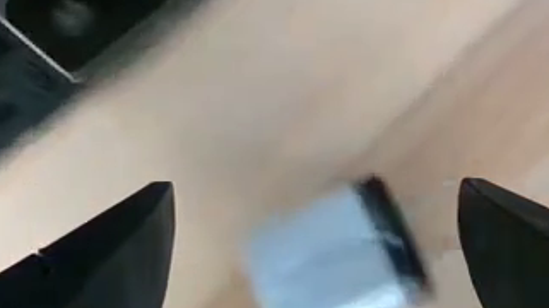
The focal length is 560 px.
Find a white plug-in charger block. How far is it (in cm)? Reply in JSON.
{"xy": [334, 266], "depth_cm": 11.5}
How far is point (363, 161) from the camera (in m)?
0.149
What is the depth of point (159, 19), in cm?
15.0
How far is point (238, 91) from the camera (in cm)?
15.8
